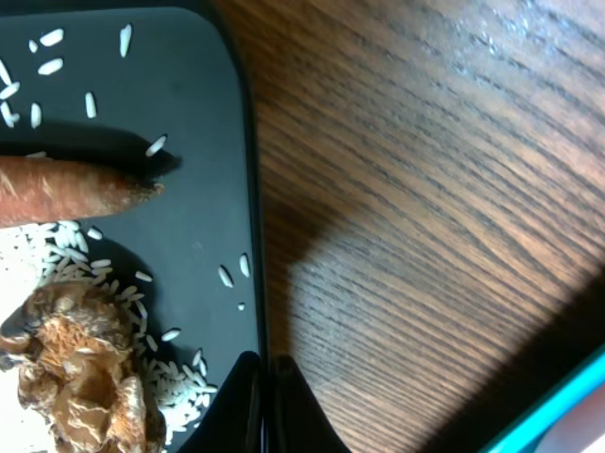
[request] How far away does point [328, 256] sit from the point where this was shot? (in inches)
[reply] 4.3 inches, roughly.
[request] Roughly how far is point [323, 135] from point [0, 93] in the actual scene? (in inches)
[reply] ~3.1 inches
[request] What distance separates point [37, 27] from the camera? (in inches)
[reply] Depth: 3.4 inches.
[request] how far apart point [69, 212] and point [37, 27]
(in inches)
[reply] My estimate is 1.7 inches.
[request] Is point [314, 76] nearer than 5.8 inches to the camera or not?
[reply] yes
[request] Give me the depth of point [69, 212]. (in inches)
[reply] Point [69, 212] sits about 3.8 inches away.
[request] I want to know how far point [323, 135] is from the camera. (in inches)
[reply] Somewhere near 3.8 inches.
